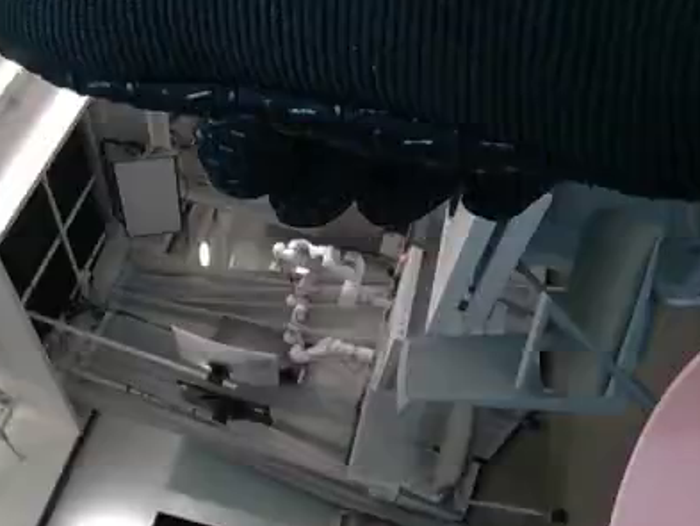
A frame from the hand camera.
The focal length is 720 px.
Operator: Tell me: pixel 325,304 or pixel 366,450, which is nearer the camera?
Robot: Pixel 366,450.
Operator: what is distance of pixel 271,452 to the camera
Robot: 4.07 meters.
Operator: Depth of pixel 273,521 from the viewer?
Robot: 4.11 meters.
